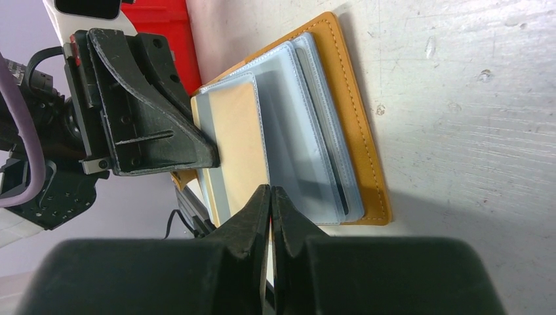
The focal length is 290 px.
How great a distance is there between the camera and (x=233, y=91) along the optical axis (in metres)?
0.151

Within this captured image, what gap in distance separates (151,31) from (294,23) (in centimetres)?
21.9

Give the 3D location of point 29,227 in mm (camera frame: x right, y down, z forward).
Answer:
(-246, 70, 281)

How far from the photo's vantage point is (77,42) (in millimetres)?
187

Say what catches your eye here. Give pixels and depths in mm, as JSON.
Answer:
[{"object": "beige credit card", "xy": [239, 138], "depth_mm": 155}]

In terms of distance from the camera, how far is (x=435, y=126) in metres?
0.107

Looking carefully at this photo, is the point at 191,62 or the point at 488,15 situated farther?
the point at 191,62

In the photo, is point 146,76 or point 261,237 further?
point 146,76

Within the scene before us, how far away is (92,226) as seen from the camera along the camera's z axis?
2.215 feet

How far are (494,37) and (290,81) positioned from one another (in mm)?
85

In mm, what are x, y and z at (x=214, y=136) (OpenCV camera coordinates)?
(-36, -12, 168)

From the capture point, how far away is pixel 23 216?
27.0 centimetres

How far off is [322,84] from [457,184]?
0.244 feet

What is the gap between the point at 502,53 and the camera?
0.084 meters

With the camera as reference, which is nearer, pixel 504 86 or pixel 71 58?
pixel 504 86

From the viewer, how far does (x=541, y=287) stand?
8.9cm

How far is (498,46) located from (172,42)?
12.72 inches

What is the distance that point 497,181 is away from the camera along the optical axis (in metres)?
0.092
